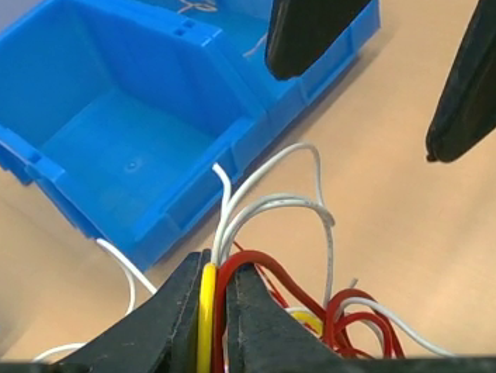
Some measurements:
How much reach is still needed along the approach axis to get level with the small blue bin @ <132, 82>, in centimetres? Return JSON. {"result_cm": 34.7}
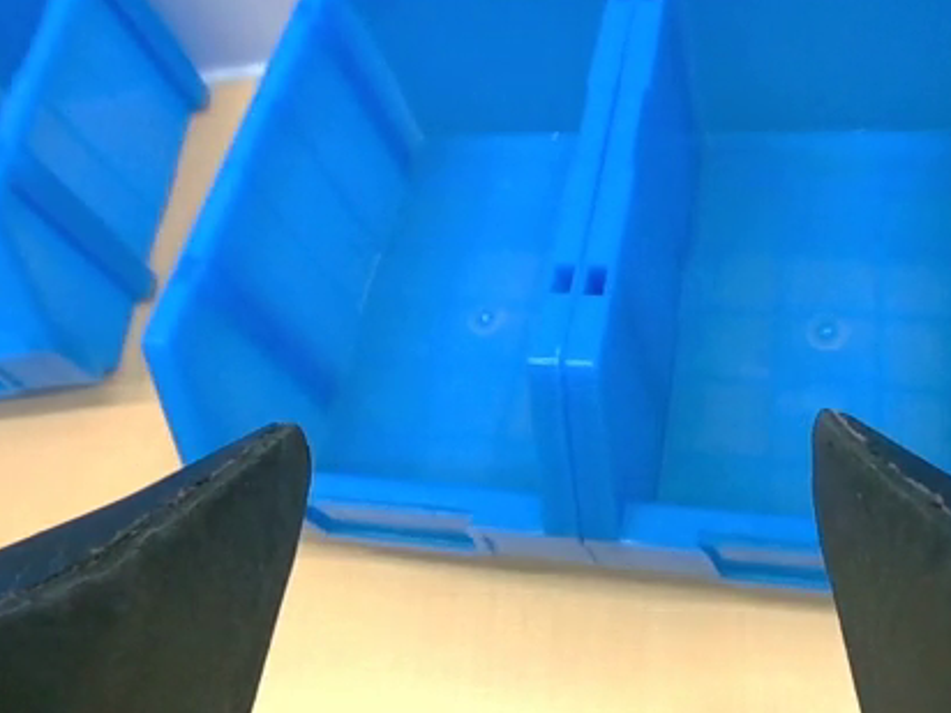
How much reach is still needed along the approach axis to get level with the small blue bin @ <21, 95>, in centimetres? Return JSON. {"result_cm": 25.3}
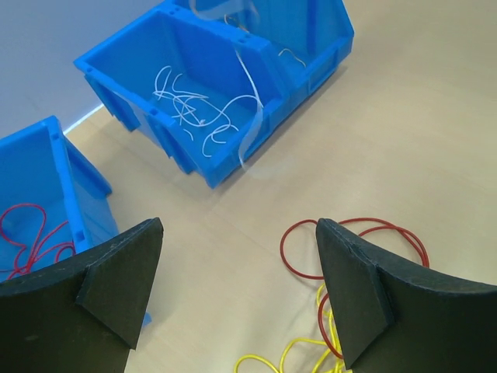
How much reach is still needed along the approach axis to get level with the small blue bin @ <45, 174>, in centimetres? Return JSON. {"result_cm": 16.9}
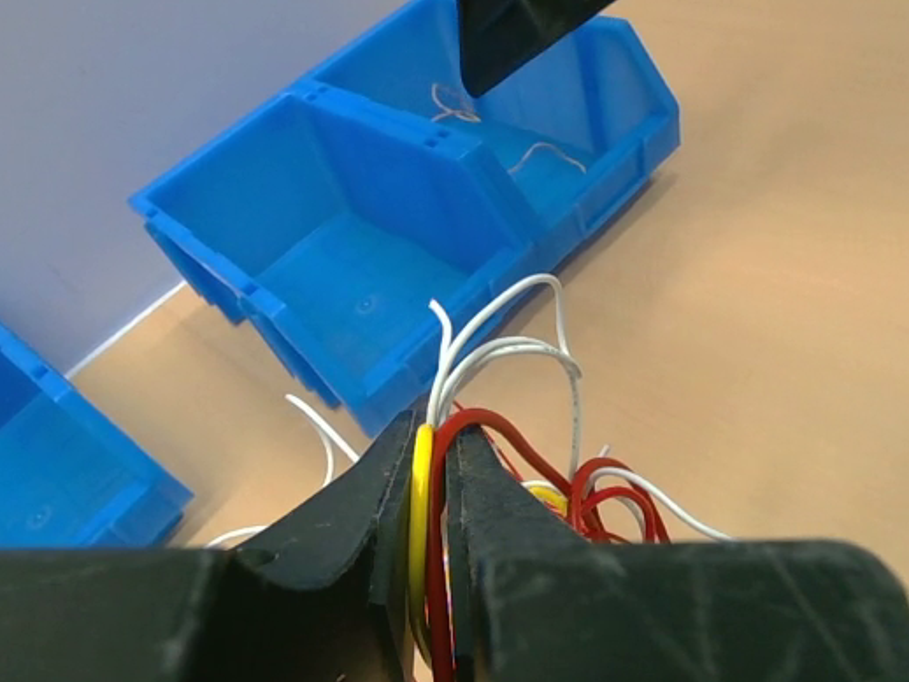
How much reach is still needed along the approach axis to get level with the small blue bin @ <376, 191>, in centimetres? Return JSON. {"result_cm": 34.1}
